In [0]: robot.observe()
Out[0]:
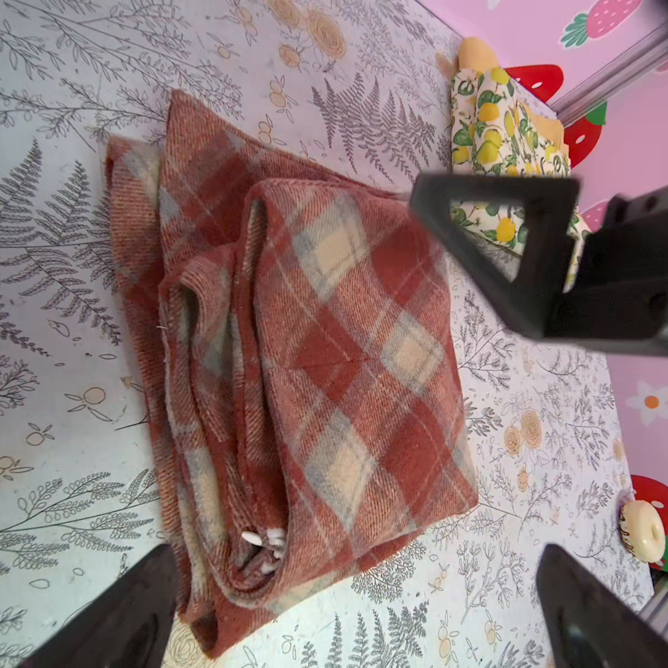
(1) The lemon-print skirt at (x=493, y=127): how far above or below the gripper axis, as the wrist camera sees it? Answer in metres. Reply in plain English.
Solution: Roughly 0.107 metres up.
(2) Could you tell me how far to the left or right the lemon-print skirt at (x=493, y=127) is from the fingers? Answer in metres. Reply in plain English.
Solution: It's 0.140 metres right.
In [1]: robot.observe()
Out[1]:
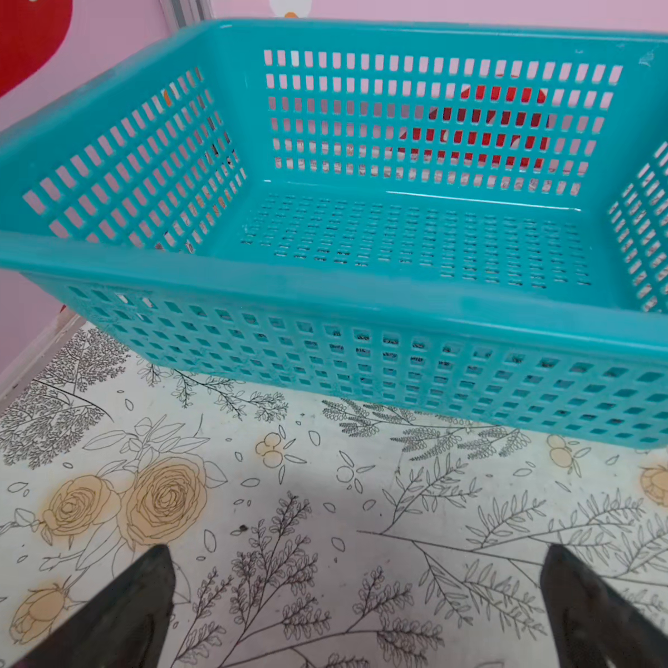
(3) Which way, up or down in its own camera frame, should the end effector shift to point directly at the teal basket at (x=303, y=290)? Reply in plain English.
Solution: Should be up.
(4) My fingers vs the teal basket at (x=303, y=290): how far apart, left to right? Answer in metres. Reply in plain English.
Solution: Probably 0.014 metres left.
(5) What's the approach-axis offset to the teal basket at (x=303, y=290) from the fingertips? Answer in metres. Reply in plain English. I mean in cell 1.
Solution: Estimated 0.037 metres.
